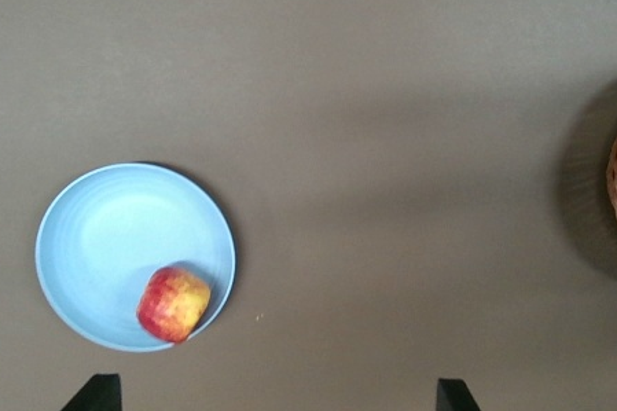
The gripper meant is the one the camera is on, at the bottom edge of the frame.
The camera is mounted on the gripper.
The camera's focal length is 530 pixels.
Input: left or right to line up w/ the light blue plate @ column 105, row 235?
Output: left
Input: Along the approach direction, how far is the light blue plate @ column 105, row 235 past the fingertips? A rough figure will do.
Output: 39 centimetres
